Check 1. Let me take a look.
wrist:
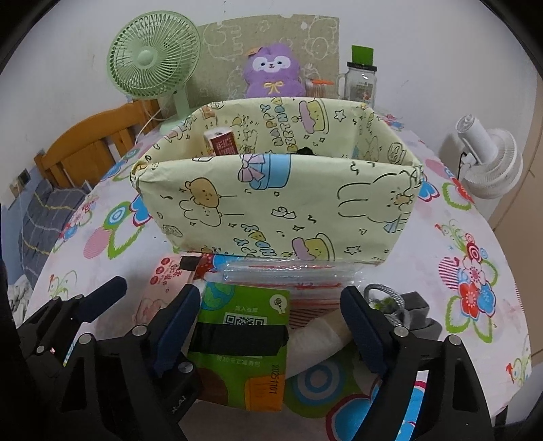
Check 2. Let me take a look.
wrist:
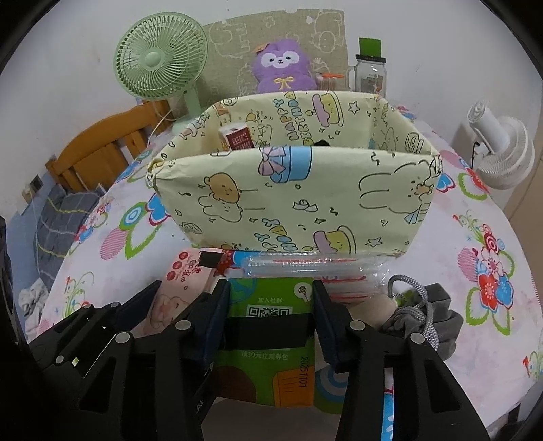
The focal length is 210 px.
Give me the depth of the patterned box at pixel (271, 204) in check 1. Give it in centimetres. 12.5 cm, roughly.
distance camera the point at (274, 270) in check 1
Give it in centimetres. Around 16.0 cm.
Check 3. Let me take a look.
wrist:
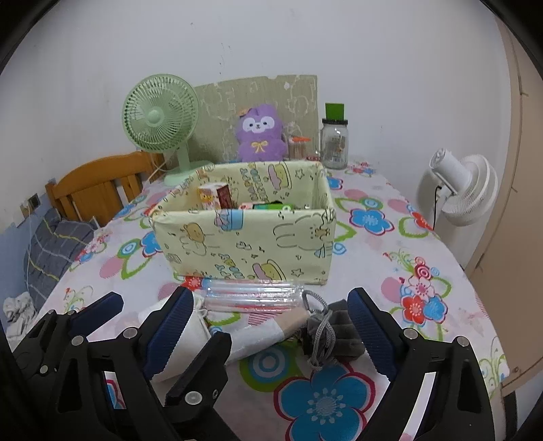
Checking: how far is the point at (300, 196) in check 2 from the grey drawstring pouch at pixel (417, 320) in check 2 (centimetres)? About 10.3 cm, straight-line.
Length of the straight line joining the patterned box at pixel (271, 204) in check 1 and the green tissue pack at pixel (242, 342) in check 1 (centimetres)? I get 8.0 cm.
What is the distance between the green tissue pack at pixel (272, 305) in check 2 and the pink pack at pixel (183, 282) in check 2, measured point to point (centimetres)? That's roughly 7.7 cm.
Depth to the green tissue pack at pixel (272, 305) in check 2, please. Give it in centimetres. It's 10.4 cm away.
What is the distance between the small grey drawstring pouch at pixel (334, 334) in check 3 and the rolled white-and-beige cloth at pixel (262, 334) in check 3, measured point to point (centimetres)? Straight line: 6.5 cm.
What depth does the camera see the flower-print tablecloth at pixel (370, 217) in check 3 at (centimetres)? About 33.9 cm.
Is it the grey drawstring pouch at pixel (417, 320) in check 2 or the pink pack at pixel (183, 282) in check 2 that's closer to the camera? The nearer one is the grey drawstring pouch.
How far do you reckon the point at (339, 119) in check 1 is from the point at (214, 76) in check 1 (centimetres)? approx 48.2 cm
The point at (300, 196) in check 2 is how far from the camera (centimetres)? It's 12.1 cm away.
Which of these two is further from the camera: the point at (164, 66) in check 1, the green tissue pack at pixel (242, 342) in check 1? The point at (164, 66) in check 1 is farther.
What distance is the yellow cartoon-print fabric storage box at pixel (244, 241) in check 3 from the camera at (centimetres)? Its depth is about 20.2 cm.
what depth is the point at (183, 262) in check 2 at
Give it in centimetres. 15.8 cm from the camera.
